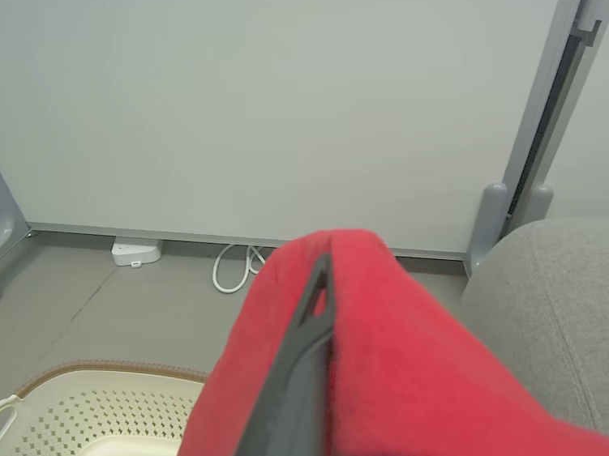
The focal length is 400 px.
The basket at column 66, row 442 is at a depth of 52.4cm.
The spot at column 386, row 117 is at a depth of 62.1cm.
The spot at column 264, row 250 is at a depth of 87.1cm.
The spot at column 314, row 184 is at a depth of 71.4cm.
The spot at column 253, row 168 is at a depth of 71.3cm.
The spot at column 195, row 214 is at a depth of 79.4cm.
